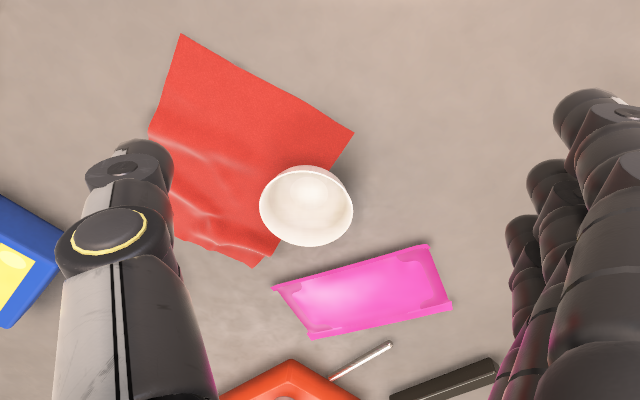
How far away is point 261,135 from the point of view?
0.43 meters

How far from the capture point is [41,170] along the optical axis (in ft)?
1.58

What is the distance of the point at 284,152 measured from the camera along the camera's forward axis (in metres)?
0.44

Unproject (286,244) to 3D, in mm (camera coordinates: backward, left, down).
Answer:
(-529, 51, 68)

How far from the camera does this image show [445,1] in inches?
13.17

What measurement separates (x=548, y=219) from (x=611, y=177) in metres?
0.04

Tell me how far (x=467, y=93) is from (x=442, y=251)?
9.26 inches

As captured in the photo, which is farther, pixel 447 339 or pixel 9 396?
pixel 9 396

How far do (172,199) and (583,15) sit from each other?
20.43 inches

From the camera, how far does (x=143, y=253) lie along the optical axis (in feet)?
0.31

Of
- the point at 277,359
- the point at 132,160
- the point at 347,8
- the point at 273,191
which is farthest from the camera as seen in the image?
the point at 277,359

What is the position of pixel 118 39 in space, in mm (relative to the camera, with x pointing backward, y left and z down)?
(-375, 217, -173)

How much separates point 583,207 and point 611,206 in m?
0.05

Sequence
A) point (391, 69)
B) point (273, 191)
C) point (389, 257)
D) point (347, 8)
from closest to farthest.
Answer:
point (347, 8) → point (391, 69) → point (273, 191) → point (389, 257)

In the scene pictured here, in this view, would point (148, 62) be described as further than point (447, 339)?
No

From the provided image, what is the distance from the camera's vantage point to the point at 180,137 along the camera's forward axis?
0.42 meters

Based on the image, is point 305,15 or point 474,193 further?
point 474,193

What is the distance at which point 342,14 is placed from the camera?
1.138 ft

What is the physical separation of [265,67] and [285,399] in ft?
2.33

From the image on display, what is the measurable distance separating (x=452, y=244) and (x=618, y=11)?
1.030 feet

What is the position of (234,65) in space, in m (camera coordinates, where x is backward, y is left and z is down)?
(-0.380, 0.093, -0.147)

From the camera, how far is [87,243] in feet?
0.30

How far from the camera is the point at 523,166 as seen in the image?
0.43m
